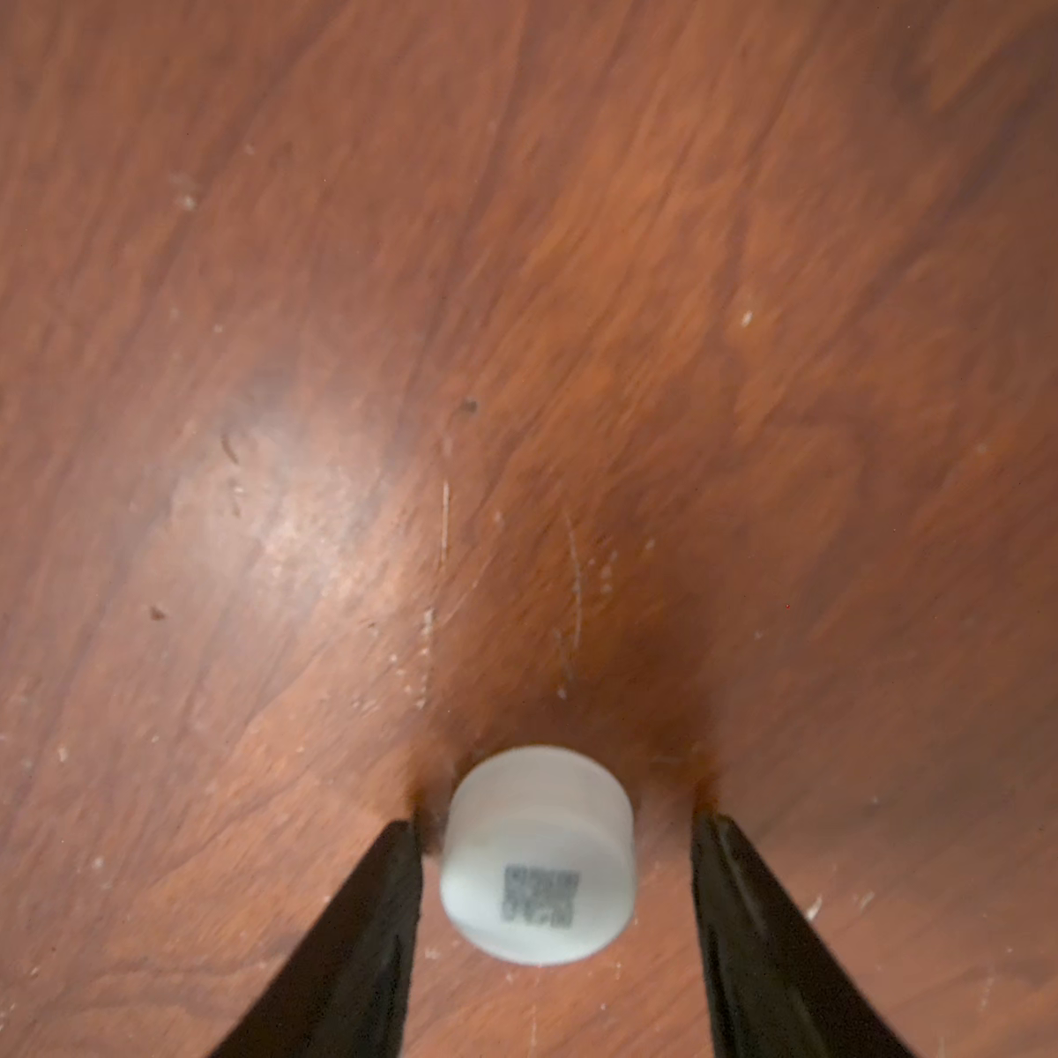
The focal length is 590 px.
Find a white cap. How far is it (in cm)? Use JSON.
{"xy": [536, 872], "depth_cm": 8.1}
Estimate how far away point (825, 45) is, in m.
0.063
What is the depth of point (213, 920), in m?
0.108
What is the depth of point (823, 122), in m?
0.066
